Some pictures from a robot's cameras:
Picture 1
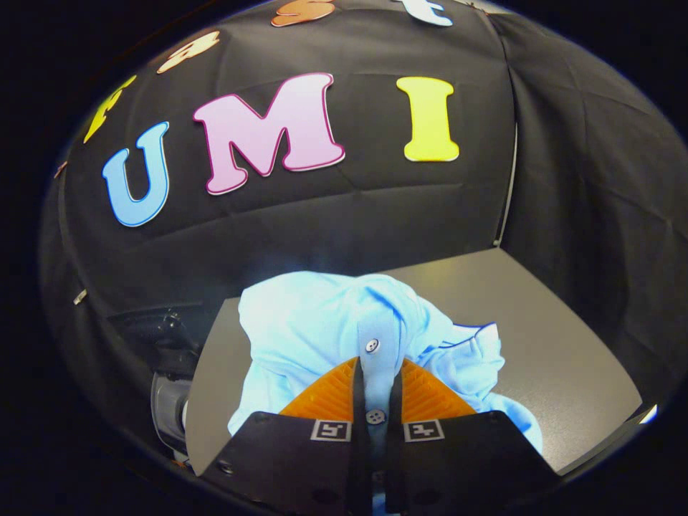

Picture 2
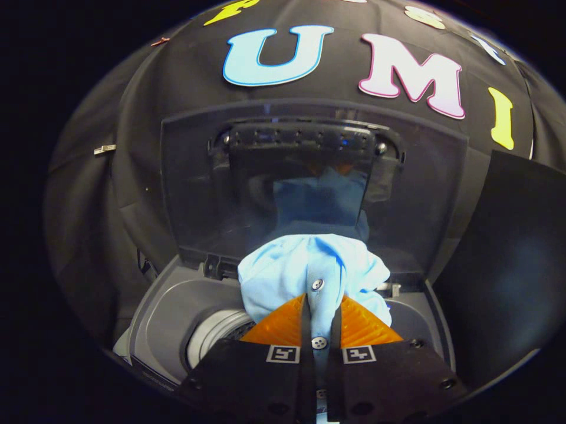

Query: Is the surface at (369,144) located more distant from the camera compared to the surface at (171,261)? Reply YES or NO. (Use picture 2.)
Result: NO
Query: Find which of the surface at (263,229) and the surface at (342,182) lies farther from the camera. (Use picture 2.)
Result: surface at (263,229)
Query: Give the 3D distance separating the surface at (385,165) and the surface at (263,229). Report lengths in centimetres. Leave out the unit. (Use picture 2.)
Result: 15.4
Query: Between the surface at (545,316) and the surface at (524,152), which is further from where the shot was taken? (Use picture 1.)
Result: surface at (524,152)
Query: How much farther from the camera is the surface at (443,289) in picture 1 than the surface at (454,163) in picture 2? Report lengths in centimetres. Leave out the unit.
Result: 10.8
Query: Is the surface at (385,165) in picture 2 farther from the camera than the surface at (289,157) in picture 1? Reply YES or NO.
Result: NO
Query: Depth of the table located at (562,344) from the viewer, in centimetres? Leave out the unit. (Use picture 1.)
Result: 13.6
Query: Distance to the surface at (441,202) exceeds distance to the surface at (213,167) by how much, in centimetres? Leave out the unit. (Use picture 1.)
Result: 13.5
